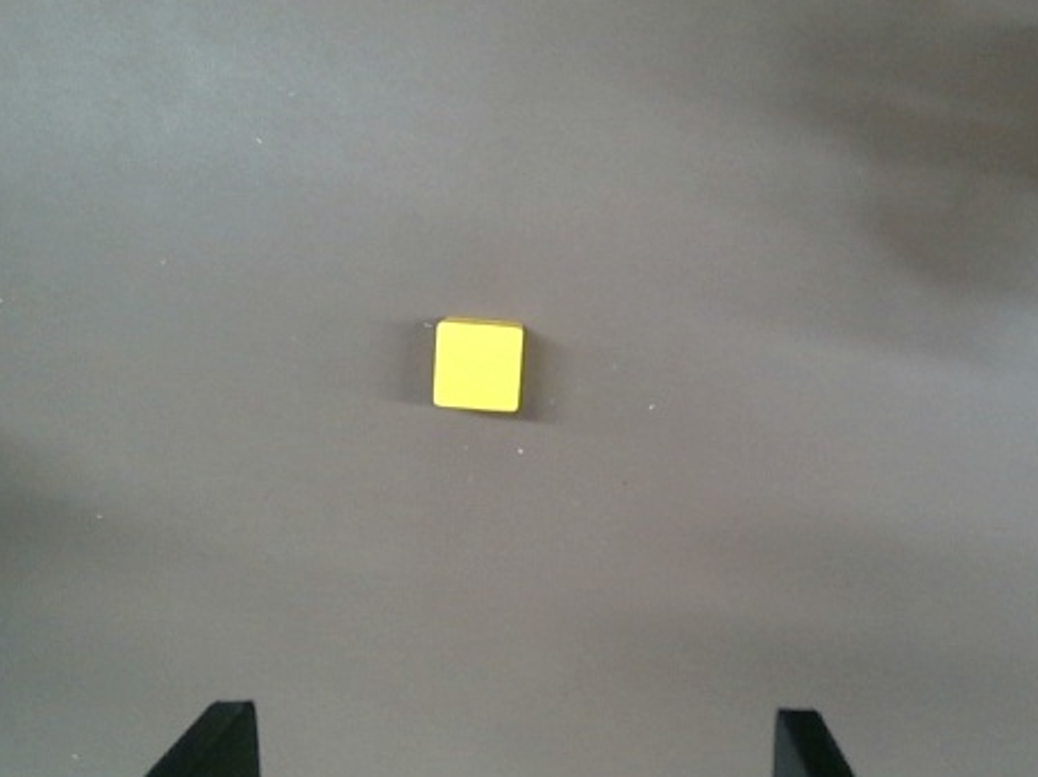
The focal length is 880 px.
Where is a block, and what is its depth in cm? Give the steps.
Position in the image: (480, 364)
Edges: (435, 363), (524, 368)
Span in pixels = √((524 − 435)² + (368 − 363)²) = 89 px
Actual span ≈ 5.1 cm
Distance = focal length × actual span ÷ span in pixels = 880 × 5.1 ÷ 89 = 50.4 cm
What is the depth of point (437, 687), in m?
0.593
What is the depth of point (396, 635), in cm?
58.7
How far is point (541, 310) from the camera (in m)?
0.557
